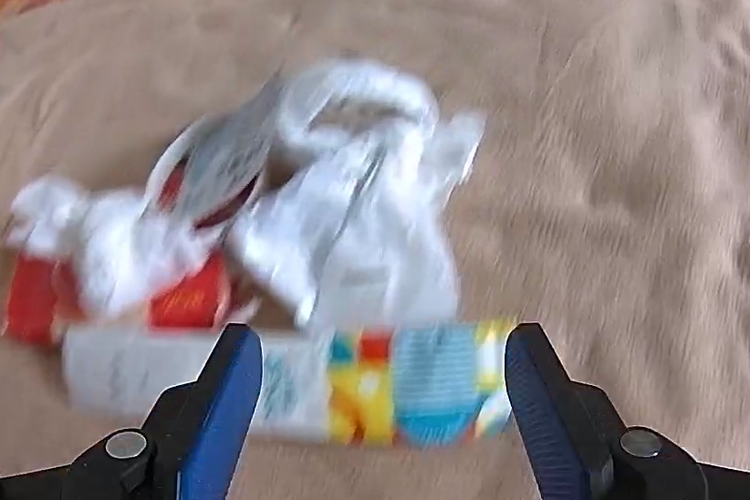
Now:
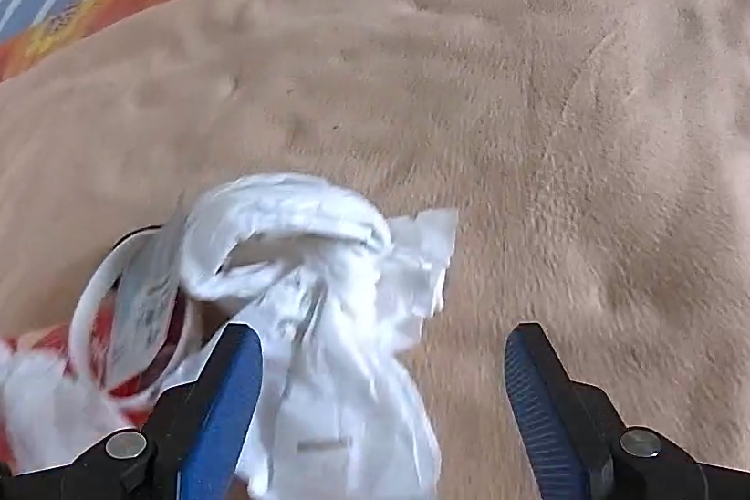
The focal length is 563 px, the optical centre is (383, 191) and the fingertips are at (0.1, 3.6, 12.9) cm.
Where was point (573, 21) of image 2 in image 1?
[580, 2]
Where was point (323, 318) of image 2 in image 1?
[380, 174]
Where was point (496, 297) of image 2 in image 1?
[507, 186]
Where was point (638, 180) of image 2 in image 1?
[619, 117]
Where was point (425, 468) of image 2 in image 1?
[447, 298]
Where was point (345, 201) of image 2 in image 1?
[410, 84]
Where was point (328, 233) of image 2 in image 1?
[396, 105]
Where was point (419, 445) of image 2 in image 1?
[443, 280]
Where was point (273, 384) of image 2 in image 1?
[329, 227]
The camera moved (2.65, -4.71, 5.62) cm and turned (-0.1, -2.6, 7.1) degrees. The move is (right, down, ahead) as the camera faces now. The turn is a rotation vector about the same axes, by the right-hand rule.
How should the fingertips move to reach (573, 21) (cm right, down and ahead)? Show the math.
Same point in image 1: (580, 2)
Lens distortion: too large to triangulate
Depth by eye ≈ 25.0 cm
Right of the camera ≈ 9.1 cm
Down from the camera ≈ -8.2 cm
Offset = (right, down, depth) − fingertips = (9.1, -8.2, 25.0) − (0.1, 3.6, 12.9) = (9.0, -11.8, 12.1) cm
Between the fingers? no
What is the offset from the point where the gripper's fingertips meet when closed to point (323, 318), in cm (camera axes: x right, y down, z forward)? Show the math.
Same point in image 1: (380, 174)
Lens distortion: small
Without the rotation = (380, 174) rotated by (0.1, 2.6, -7.1) degrees = (403, 172)
Disparity in y = 172 − 318 = -146 px
Pixels from centre = 172 − 191 = -19 px
Depth = (focal length × move down − pixels from centre × move ahead) ÷ disparity = (563 × (-4.71) − (-19) × 5.62) ÷ (-146) = (-2651.73 − (-106.78)) ÷ (-146) = -2544.95 ÷ (-146) = 17.4 cm
Right of the camera = (x − centre x) × depth ÷ focal length = (323 − 383) × 17.4 ÷ 563 = -1.9 cm
Down from the camera = (y − centre y) × depth ÷ focal length = (318 − 191) × 17.4 ÷ 563 = 3.9 cm
Offset = (right, down, depth) − fingertips = (-1.9, 3.9, 17.4) − (0.1, 3.6, 12.9) = (-2.0, 0.3, 4.5) cm
Between the fingers? no
